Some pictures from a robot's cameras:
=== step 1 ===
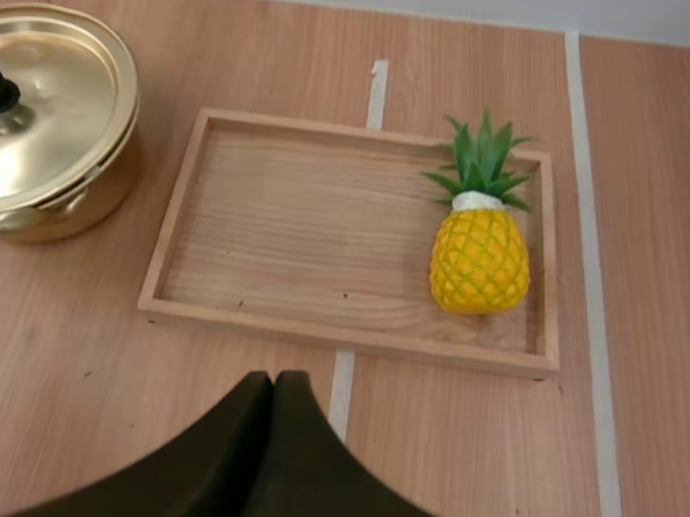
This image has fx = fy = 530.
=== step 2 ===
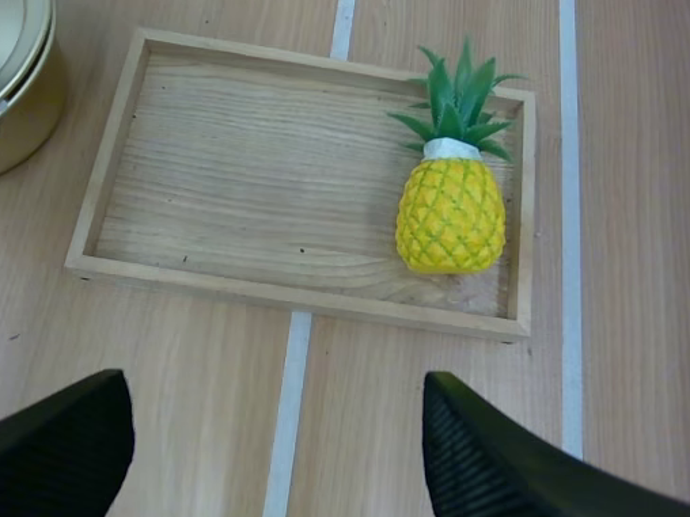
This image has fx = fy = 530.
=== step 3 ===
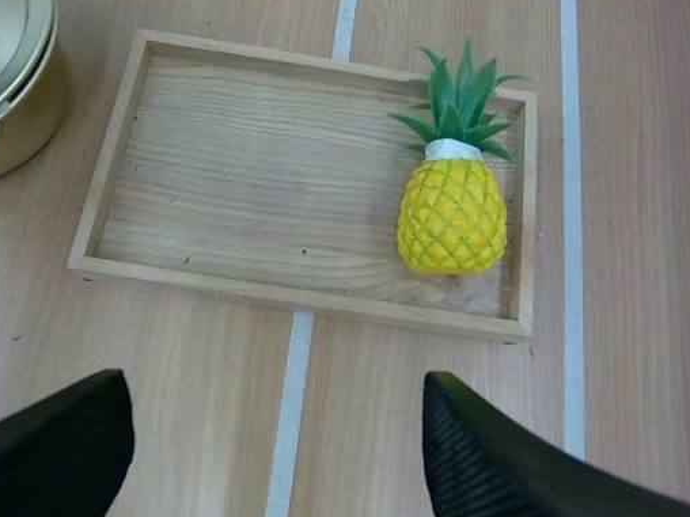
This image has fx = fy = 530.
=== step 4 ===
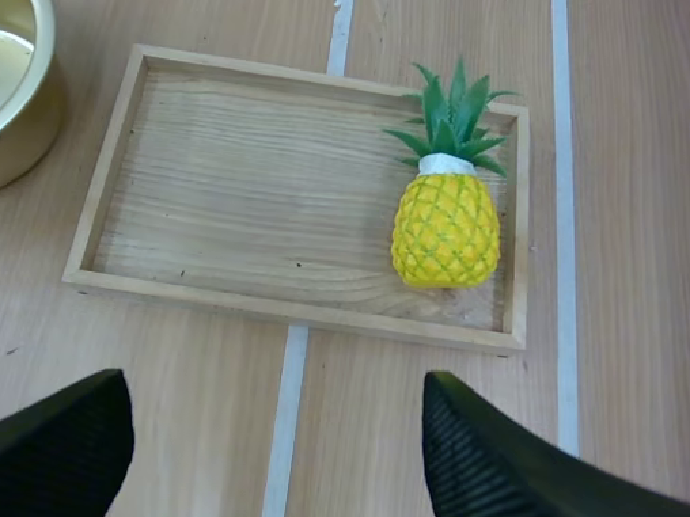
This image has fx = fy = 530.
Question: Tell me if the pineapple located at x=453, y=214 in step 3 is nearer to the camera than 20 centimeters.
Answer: Nope.

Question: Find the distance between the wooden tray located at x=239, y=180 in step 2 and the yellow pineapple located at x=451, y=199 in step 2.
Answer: 13.1 centimeters.

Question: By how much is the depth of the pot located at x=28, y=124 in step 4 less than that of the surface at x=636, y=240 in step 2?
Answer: 5.6 centimeters.

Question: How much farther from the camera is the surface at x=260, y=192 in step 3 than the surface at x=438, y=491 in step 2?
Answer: 22.0 centimeters.

